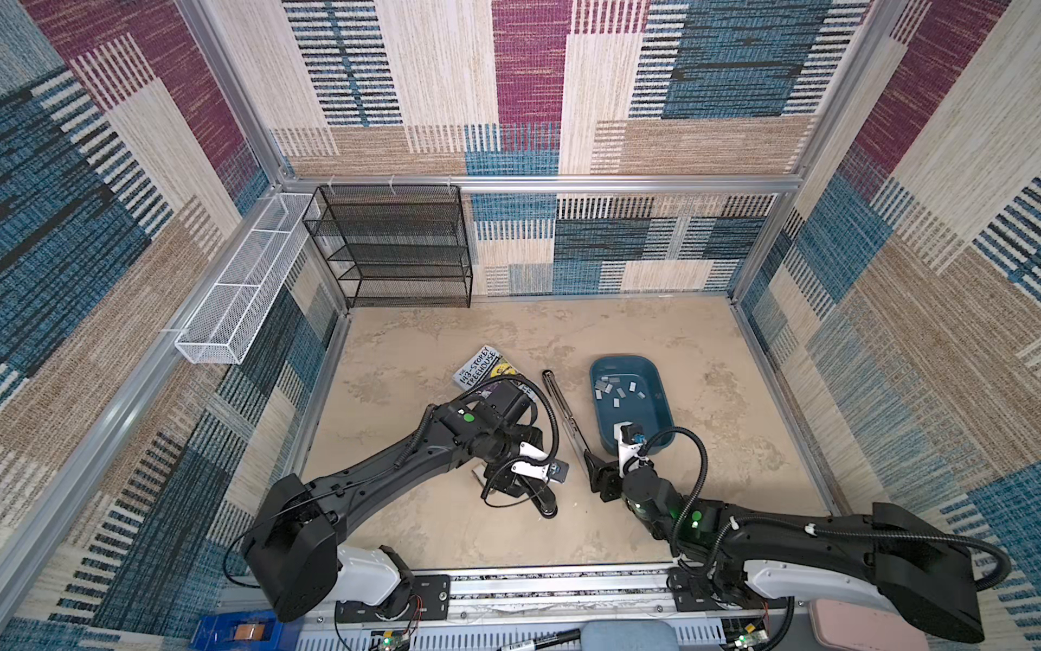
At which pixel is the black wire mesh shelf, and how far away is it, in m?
(386, 242), 1.123 m
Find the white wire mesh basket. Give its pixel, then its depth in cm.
(216, 334), 70.4 cm
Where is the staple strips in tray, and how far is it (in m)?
(604, 385), 1.027 m
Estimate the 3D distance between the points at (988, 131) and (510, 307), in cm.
97.2
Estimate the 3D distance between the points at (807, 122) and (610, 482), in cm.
86.4
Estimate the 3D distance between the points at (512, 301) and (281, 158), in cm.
67.4
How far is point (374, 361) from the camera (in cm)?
109.8
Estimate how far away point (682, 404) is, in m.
0.996
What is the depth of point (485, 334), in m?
1.149
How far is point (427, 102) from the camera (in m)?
0.834
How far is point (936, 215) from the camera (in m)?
0.657
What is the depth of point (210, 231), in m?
0.755
